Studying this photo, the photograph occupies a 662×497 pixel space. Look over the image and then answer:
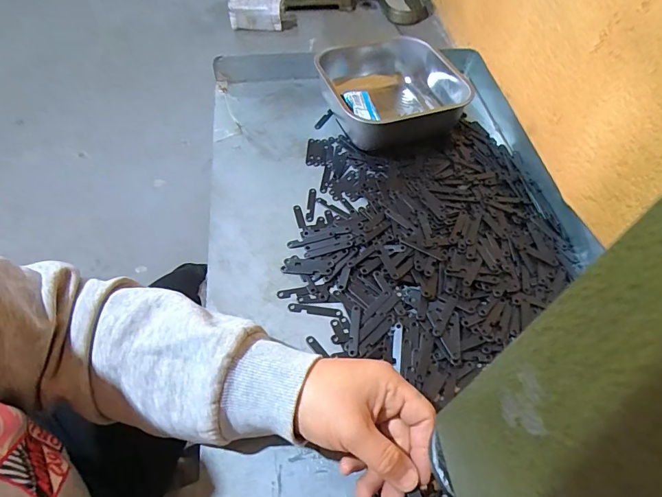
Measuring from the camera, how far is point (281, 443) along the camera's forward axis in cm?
32.4

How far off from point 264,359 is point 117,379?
0.109m

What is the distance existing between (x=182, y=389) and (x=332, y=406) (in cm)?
10.8

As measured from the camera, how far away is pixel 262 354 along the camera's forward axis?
0.294 metres

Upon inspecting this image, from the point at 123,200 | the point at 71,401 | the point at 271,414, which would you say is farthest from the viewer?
the point at 123,200

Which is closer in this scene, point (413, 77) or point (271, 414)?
point (271, 414)

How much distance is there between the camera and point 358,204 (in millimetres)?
474

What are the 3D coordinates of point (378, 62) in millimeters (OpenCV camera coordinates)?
(69, -271, 594)

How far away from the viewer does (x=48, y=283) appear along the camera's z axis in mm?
303

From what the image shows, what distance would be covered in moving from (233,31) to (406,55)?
6.656 ft

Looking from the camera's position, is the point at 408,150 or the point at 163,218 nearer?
the point at 408,150

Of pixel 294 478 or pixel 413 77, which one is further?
pixel 413 77

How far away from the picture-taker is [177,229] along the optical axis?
1.720 meters

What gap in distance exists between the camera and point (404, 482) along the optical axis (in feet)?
0.873

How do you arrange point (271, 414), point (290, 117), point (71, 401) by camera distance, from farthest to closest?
point (290, 117) > point (71, 401) > point (271, 414)

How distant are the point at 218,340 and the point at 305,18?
7.820ft

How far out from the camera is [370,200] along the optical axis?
476 millimetres

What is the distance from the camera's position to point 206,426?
284mm

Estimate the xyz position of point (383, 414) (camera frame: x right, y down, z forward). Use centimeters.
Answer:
(3.7, 11.7, 28.7)

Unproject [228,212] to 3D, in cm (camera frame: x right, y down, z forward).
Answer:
(-11.6, -4.1, 46.0)

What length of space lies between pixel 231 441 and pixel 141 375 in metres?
0.087

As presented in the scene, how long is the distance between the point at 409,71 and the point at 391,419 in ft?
1.637

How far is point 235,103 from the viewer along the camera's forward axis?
582 millimetres
